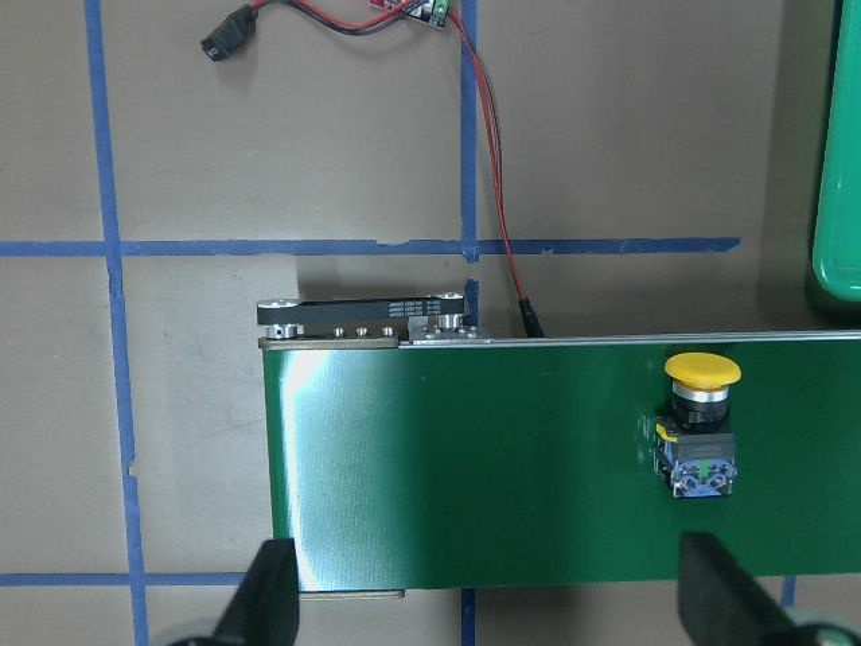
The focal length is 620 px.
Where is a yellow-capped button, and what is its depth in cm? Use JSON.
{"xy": [701, 370], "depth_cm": 34.6}
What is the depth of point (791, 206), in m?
0.43
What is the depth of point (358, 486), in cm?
36.9
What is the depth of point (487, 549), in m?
0.38
